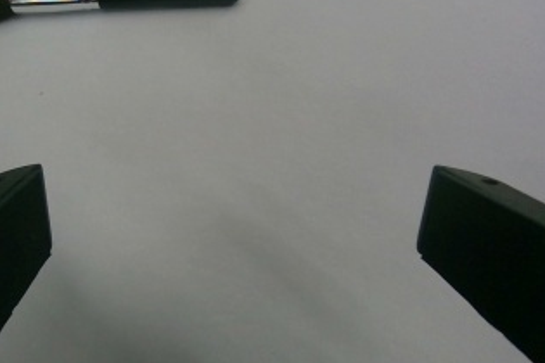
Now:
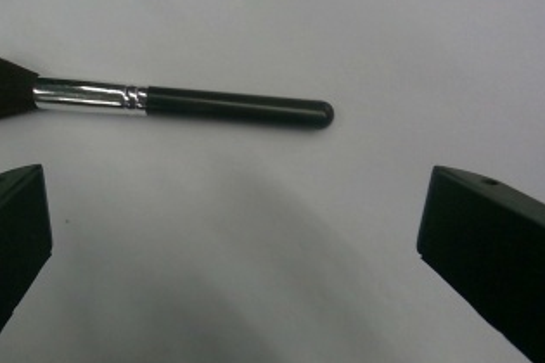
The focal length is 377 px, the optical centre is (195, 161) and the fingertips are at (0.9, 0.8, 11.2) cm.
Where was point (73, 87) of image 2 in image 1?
out of view
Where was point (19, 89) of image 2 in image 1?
out of view
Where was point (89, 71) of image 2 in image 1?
out of view
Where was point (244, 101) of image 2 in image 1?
out of view
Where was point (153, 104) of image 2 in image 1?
out of view
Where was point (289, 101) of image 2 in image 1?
out of view
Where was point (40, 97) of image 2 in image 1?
[14, 1]
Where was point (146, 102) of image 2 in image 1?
out of view
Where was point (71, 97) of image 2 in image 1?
out of view
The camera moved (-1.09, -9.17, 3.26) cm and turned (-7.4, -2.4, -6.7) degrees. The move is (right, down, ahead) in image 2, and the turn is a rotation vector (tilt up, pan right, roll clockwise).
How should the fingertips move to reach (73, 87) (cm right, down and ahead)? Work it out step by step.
In image 1: out of view, so can't triangulate
Estimated depth ≈ 15.4 cm
Right of the camera = (x − centre x) × depth / focal length = (73 − 195) × 15.4 / 377 = -5.0 cm
Down from the camera = (y − centre y) × depth / focal length = (87 − 161) × 15.4 / 377 = -3.0 cm
From the fingertips = (right, down, depth) − fingertips = (-5.0, -3.0, 15.4) − (0.9, 0.8, 11.2) = (-5.9, -3.8, 4.2) cm
Between the fingers? no
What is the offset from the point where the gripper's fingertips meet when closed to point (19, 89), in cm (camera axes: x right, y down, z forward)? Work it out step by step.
In image 1: out of view, so can't triangulate
Estimated depth ≈ 15.2 cm
Right of the camera = (x − centre x) × depth / focal length = (19 − 195) × 15.2 / 377 = -7.1 cm
Down from the camera = (y − centre y) × depth / focal length = (89 − 161) × 15.2 / 377 = -2.9 cm
From the fingertips = (right, down, depth) − fingertips = (-7.1, -2.9, 15.2) − (0.9, 0.8, 11.2) = (-8.0, -3.7, 4.0) cm
Between the fingers? no
